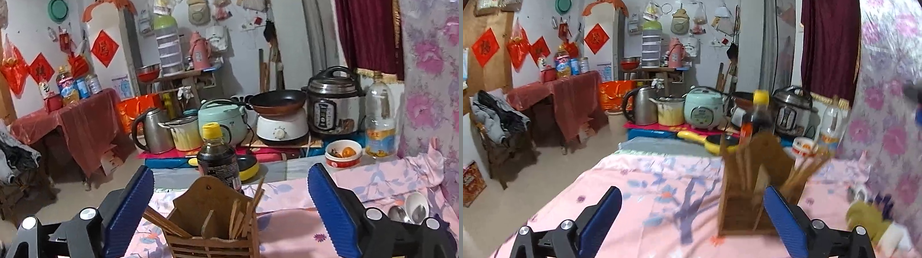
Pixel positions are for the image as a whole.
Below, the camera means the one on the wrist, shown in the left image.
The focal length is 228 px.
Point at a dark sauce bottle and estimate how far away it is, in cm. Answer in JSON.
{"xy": [216, 163], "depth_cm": 38.9}
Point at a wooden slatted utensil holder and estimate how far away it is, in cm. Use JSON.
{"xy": [214, 244], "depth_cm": 30.2}
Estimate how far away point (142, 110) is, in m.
2.026
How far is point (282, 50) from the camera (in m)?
2.184
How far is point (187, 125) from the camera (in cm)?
104.1
